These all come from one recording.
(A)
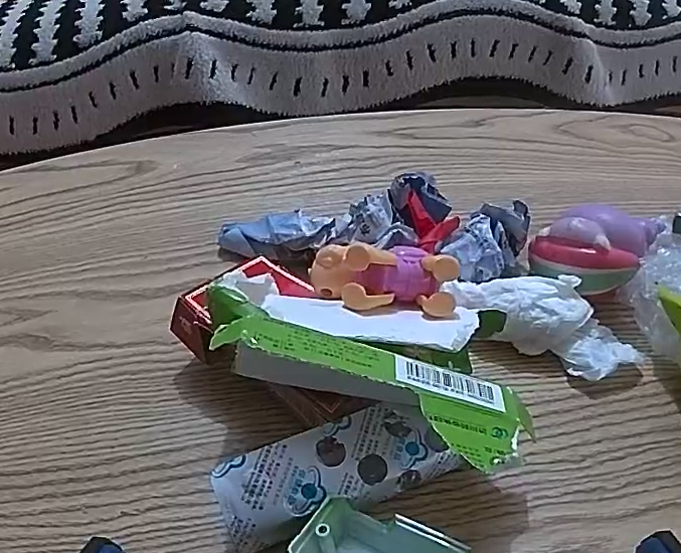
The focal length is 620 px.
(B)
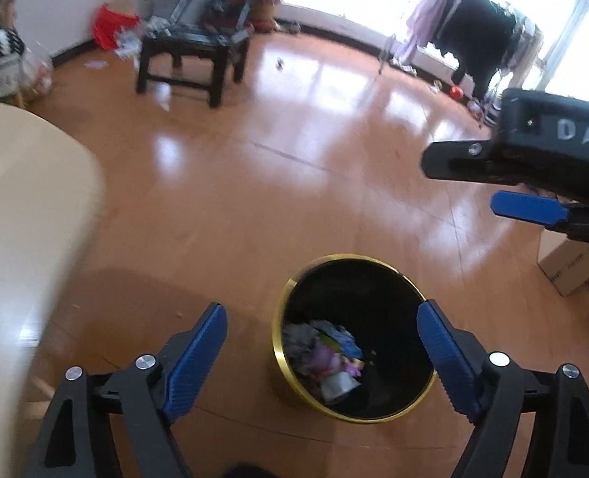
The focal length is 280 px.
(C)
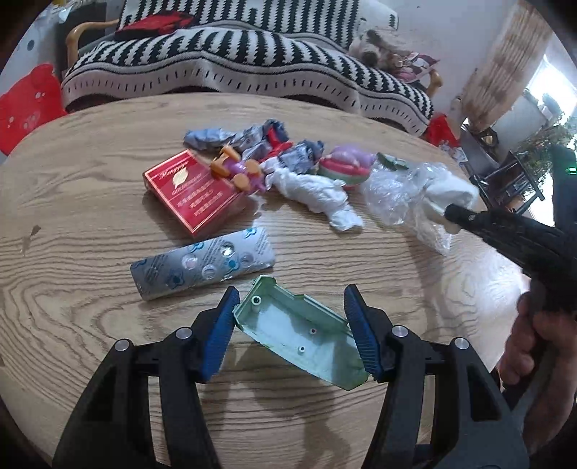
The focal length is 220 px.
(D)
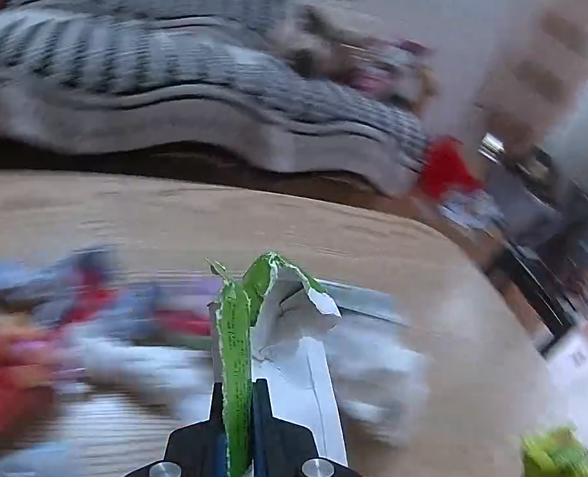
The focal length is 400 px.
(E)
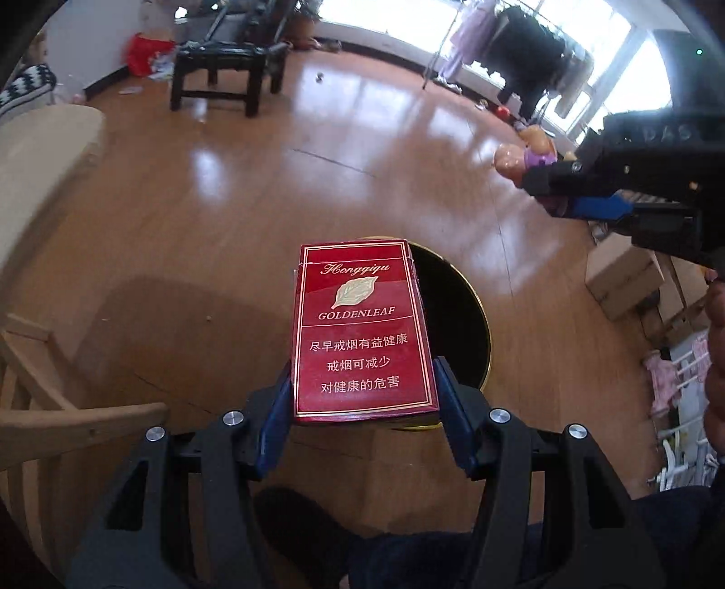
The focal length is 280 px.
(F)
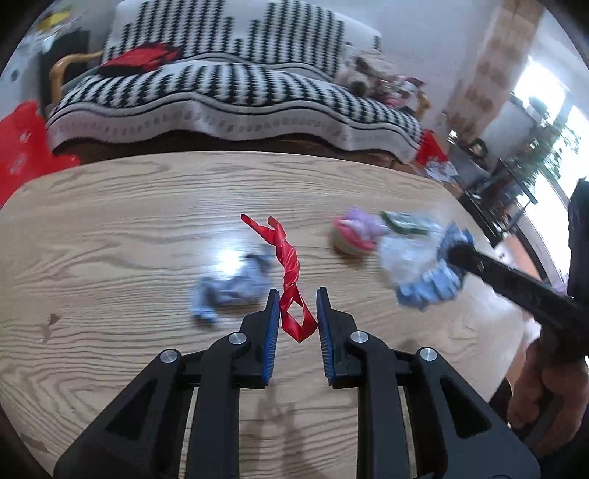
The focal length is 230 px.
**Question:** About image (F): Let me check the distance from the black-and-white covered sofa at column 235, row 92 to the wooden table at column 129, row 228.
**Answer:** Around 588 millimetres.

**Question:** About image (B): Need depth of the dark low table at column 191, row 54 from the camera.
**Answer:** That's 888 millimetres.

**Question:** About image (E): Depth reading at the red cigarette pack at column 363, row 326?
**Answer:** 110 millimetres from the camera.

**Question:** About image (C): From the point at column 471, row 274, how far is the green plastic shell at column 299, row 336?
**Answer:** It's about 321 millimetres.

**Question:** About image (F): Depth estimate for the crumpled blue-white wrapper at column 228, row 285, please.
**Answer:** About 199 millimetres from the camera.

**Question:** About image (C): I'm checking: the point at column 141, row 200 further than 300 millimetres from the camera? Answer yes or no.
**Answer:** no

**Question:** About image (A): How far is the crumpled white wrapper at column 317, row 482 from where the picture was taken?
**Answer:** Depth: 213 millimetres.

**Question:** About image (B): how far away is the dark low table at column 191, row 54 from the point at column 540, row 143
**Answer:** Around 1199 millimetres, point to point.

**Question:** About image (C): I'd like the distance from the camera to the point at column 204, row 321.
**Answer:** Around 85 millimetres.

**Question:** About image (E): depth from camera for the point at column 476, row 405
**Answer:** The point at column 476, row 405 sits about 81 millimetres away.

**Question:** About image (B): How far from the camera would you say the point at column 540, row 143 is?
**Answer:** Its depth is about 55 millimetres.

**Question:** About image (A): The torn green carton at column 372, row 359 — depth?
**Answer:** It's roughly 210 millimetres from the lens.

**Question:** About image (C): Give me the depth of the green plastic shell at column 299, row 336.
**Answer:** Depth: 105 millimetres.

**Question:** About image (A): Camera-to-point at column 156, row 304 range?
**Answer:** It's 320 millimetres away.

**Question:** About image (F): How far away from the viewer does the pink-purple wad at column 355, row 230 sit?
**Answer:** The depth is 272 millimetres.

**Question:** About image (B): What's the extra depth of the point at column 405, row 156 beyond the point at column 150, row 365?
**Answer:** Approximately 1126 millimetres.

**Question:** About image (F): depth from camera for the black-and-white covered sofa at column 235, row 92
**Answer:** Around 596 millimetres.

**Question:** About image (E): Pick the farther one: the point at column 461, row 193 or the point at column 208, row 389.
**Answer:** The point at column 461, row 193 lies farther out.

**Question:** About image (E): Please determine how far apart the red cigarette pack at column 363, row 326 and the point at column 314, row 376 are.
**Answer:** Close to 27 millimetres.

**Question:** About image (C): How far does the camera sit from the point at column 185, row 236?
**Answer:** The depth is 178 millimetres.

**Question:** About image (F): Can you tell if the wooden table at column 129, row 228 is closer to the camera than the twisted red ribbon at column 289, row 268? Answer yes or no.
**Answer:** no

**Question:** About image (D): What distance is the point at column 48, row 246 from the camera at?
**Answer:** Somewhere near 296 millimetres.

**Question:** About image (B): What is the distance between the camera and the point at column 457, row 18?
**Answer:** The camera is 1408 millimetres from the point at column 457, row 18.

